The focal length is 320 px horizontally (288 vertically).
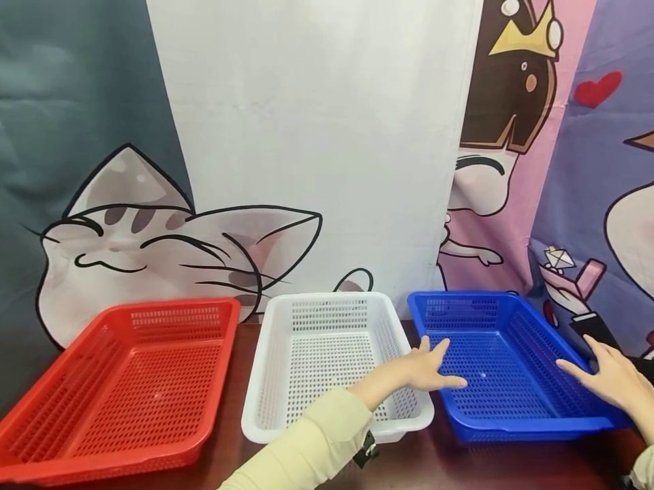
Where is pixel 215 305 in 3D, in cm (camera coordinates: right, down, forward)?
(-23.3, 14.2, 68.8)

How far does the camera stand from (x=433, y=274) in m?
0.716

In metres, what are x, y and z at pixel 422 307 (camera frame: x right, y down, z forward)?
(0.219, 0.157, 0.707)

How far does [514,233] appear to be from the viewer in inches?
25.10

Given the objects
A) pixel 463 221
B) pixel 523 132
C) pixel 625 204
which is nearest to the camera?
pixel 625 204

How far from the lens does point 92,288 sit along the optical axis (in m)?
0.669

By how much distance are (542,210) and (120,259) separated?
34.10 inches

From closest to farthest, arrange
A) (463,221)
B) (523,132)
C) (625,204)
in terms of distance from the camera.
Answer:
1. (625,204)
2. (523,132)
3. (463,221)

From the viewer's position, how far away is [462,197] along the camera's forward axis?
0.636 meters

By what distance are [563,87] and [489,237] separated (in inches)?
13.09

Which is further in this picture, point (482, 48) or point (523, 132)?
point (523, 132)

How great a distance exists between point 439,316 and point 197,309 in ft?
1.787

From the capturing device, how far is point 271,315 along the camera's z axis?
25.34 inches

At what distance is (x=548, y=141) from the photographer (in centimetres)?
58.7

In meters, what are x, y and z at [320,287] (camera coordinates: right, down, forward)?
(-0.014, 0.110, 0.737)

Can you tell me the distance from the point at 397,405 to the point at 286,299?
1.042ft

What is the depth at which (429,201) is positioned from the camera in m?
0.623

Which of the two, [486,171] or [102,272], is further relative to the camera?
[102,272]

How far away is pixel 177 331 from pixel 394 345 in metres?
0.460

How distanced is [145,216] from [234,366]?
36.8 centimetres

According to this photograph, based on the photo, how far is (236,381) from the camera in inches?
24.44

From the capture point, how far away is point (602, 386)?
41.3 centimetres

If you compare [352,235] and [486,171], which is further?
[352,235]
